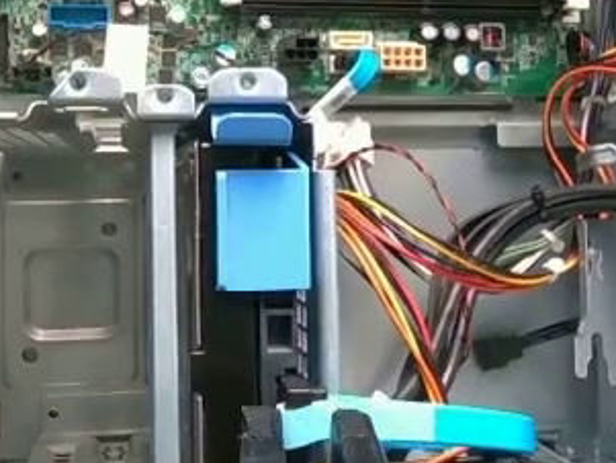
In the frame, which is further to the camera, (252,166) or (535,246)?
(535,246)

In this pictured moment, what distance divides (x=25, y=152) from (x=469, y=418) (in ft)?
0.67

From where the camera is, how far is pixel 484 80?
328 millimetres

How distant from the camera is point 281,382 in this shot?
18.2cm

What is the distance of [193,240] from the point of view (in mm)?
177

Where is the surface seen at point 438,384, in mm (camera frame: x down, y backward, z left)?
(49, -278, -43)

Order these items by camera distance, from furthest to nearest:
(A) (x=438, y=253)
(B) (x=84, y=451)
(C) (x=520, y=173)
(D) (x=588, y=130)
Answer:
(C) (x=520, y=173) > (D) (x=588, y=130) > (B) (x=84, y=451) > (A) (x=438, y=253)

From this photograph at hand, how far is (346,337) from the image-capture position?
343mm

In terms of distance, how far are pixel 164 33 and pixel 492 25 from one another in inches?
5.22

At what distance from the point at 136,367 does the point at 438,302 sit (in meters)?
0.12

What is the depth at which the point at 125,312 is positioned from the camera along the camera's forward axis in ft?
1.06

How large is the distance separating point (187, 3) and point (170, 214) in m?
0.16

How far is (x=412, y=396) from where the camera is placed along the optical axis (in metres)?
0.28

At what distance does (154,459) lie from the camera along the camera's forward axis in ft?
0.58

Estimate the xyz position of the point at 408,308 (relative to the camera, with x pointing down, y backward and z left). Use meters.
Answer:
(0.025, -0.274, -0.032)

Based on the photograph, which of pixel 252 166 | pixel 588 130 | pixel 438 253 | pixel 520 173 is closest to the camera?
pixel 252 166

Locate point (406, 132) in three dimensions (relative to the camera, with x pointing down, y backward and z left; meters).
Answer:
(-0.042, -0.341, -0.041)

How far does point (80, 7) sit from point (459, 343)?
0.18 m

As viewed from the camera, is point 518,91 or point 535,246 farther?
point 518,91

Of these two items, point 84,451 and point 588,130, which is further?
point 588,130

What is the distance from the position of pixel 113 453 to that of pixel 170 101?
7.04 inches

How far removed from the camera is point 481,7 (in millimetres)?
329

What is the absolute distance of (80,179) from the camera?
0.31m
